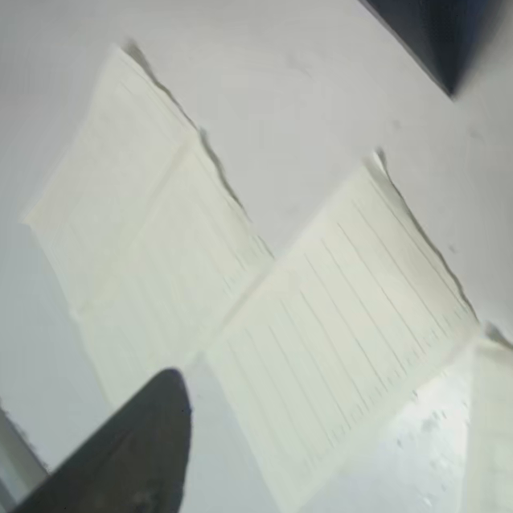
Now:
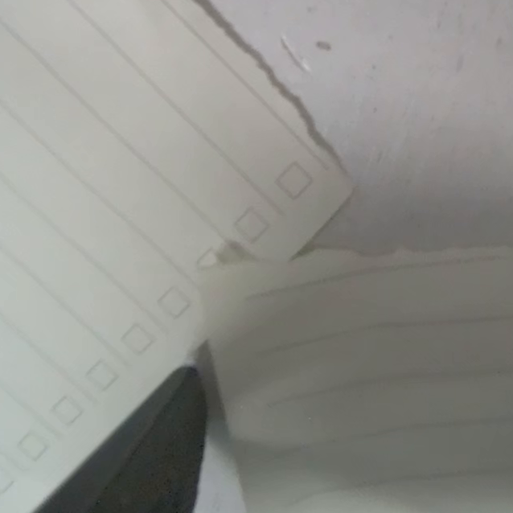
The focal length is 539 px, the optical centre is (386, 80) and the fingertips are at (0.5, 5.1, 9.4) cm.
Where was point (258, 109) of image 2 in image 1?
[440, 283]
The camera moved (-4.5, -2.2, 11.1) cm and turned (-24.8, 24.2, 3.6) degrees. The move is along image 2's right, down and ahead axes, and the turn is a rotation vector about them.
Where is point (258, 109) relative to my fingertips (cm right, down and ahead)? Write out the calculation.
Match in image 1: (440, 283)
Lens distortion: small, but non-square pixels can throw off triangulation
Estimated depth ≈ 8.4 cm
Right of the camera = (x - centre x) · depth / focal length = (258 - 386) · 8.4 / 539 = -2.0 cm
Down from the camera = (y - centre y) · depth / focal length = (109 - 80) · 8.4 / 539 = 0.5 cm
Offset = (right, down, depth) - fingertips = (-2.0, 0.5, 8.4) - (0.5, 5.1, 9.4) = (-2.5, -4.6, -1.0) cm
Would the fingertips close on that exact spot? no
